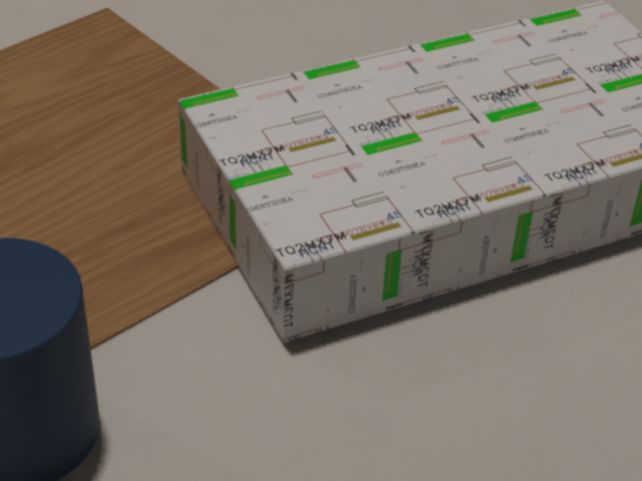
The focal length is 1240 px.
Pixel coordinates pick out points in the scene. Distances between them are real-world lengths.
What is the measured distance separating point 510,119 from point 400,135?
0.167ft

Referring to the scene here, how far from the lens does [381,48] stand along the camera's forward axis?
0.67m

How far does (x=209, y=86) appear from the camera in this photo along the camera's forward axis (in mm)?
632

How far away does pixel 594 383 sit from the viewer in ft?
1.61

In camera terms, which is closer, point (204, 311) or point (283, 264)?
point (283, 264)

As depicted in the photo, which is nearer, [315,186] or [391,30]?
[315,186]

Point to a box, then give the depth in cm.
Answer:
(448, 162), 52.4 cm

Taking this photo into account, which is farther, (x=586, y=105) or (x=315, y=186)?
(x=586, y=105)

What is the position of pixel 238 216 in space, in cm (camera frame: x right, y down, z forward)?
(-3.4, -1.0, 51.2)

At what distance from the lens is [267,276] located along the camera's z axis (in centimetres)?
49.5

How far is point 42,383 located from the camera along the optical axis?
0.41 metres

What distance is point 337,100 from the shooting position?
555mm

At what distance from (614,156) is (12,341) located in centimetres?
26.9

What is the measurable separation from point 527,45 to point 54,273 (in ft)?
0.90

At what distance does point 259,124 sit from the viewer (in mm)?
540

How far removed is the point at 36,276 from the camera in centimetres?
42.3

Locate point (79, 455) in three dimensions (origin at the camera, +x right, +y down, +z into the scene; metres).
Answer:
(-0.087, 0.078, 0.447)

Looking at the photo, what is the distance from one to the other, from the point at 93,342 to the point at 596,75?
261 mm

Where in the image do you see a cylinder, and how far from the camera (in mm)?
(3, 360), 395 mm
